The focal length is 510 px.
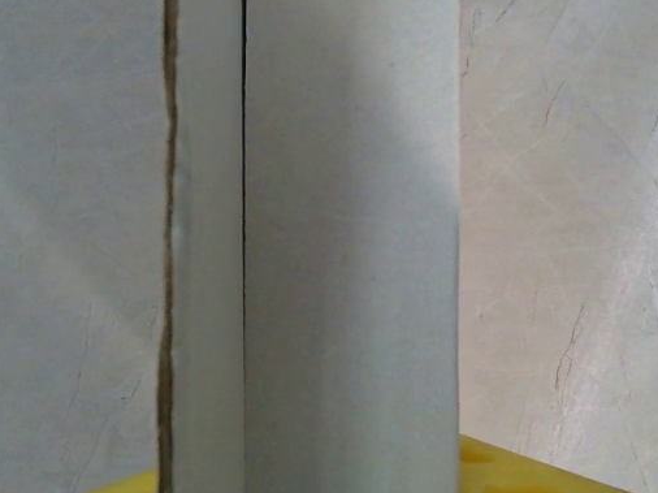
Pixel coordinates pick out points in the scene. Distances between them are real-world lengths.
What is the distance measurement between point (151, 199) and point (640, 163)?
0.185m

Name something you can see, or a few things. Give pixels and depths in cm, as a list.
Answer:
- box [338, 253]: 6.0 cm

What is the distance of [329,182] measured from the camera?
61 millimetres

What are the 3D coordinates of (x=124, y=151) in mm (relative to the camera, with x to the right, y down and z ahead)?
(-80, -37, 203)

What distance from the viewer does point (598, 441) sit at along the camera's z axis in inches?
7.10

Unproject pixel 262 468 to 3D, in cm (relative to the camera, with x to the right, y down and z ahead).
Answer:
(-0.8, 2.6, 6.0)

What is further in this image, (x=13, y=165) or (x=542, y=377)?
(x=13, y=165)

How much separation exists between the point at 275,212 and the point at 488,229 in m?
0.144

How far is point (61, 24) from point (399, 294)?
0.211 meters

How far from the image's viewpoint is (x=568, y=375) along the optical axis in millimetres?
183

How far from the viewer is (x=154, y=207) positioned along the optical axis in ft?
0.657

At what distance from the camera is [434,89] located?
59 millimetres

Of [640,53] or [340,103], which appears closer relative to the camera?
[340,103]

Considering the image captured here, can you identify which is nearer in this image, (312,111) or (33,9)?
(312,111)

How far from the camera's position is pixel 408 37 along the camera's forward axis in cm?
6.0

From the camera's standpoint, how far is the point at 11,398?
20.0cm

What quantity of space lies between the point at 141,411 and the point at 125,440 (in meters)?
0.013

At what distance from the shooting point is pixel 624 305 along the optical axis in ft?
0.600
